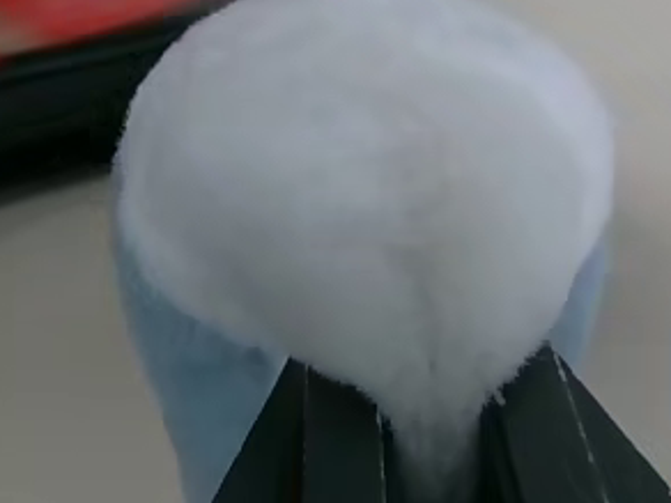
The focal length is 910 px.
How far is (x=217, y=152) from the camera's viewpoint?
0.076 meters

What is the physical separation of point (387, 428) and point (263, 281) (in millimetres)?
15

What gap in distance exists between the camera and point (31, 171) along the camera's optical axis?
0.529 ft

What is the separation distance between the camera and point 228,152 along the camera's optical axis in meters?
0.075

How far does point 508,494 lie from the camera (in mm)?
65

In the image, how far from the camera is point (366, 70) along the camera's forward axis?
0.074 metres

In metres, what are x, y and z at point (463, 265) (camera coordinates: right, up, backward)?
(0.010, -0.001, -0.070)

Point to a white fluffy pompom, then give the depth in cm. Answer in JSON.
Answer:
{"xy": [368, 168], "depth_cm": 7.0}

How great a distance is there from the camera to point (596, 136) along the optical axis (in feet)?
0.286

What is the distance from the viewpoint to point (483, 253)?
0.232 feet

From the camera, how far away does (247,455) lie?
0.068 m

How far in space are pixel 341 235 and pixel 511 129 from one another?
1.7 centimetres

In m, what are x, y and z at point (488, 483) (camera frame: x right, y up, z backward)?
(0.011, -0.017, -0.068)

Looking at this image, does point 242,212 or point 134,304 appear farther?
point 134,304

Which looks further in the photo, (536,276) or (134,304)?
(134,304)

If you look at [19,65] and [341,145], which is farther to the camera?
[19,65]
